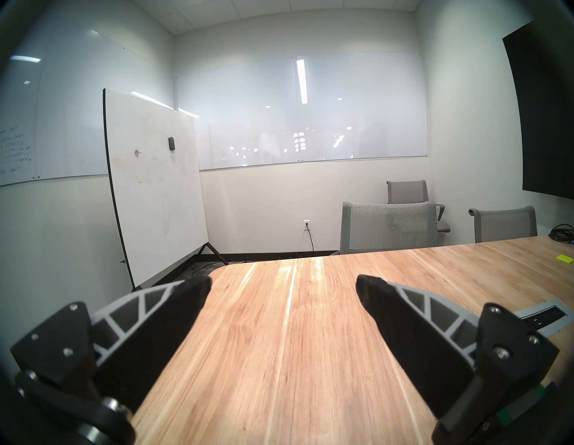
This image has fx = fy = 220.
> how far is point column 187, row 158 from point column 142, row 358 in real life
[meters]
about 2.536 m
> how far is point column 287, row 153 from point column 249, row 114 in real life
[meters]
about 0.631 m
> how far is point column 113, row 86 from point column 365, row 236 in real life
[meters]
about 2.314 m
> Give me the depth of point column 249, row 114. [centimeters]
about 245.8 cm
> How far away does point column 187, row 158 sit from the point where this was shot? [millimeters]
about 2274 mm
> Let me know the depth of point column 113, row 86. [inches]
about 61.1 in
